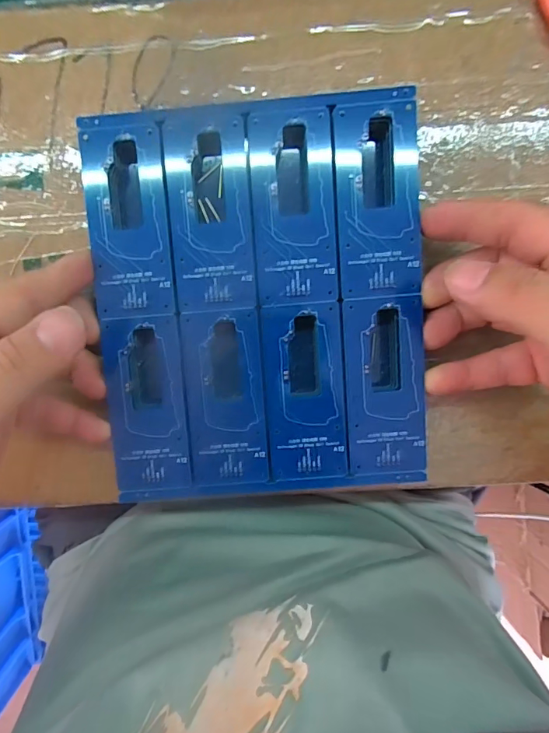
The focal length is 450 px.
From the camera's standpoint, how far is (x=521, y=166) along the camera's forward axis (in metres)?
0.250

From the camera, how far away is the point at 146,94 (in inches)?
9.31

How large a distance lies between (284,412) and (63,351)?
0.113 meters

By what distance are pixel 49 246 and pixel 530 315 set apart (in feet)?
0.753

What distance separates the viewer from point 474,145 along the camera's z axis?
0.816ft

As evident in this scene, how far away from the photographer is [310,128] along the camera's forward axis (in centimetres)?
22.6

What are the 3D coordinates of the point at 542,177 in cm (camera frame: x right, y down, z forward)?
(13.7, -9.6, 25.1)

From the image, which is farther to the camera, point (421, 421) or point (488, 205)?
point (421, 421)

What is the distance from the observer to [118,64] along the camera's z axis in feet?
0.769

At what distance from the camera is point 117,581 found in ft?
0.920

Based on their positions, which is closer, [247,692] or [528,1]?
[247,692]

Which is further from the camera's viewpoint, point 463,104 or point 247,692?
point 463,104

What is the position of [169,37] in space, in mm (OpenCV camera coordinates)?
(-54, -165, 235)

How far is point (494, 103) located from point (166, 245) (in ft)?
0.596

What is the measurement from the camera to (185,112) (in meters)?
0.221

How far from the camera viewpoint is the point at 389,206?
0.755 ft

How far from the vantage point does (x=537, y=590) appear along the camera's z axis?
2.425ft

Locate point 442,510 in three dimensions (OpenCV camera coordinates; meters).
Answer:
(0.137, 0.120, 0.376)

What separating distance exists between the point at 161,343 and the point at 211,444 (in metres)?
0.058

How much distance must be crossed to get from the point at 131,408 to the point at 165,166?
121mm

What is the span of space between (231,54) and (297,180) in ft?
0.247
